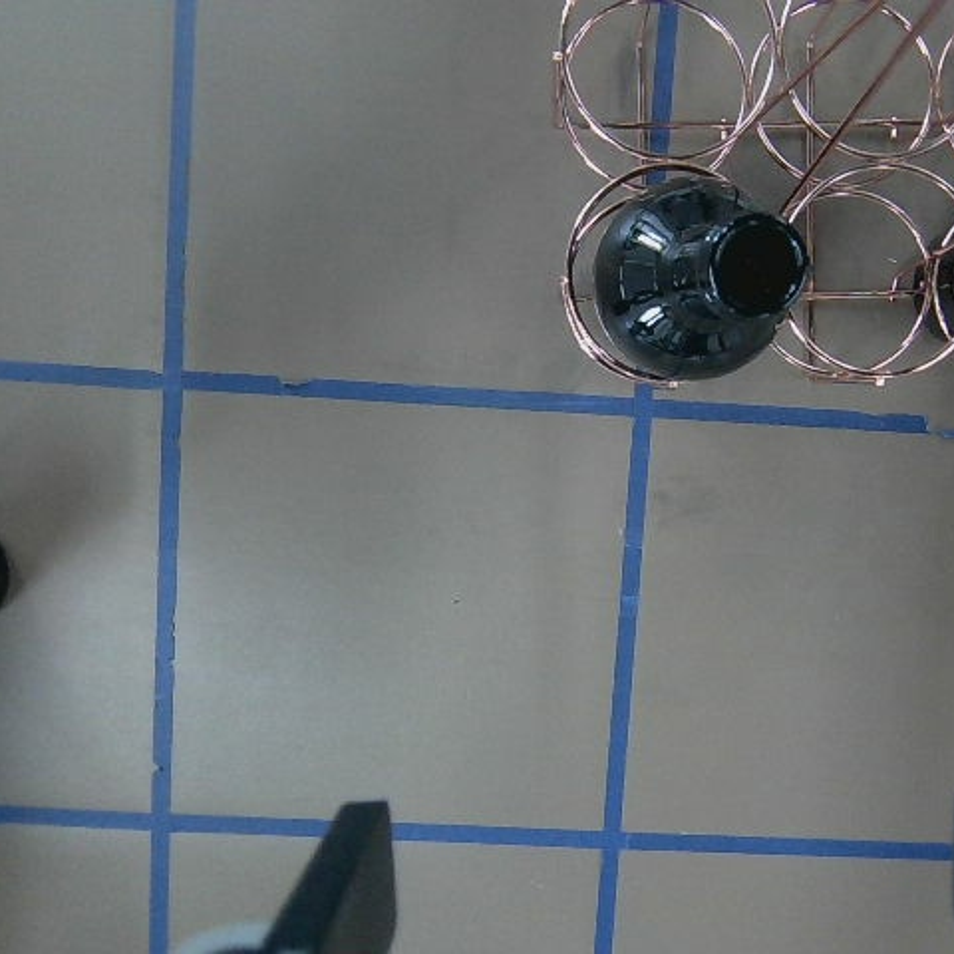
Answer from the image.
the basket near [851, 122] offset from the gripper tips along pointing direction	0.328 meters
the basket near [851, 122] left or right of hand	Right
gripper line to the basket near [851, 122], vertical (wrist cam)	0.210 meters up
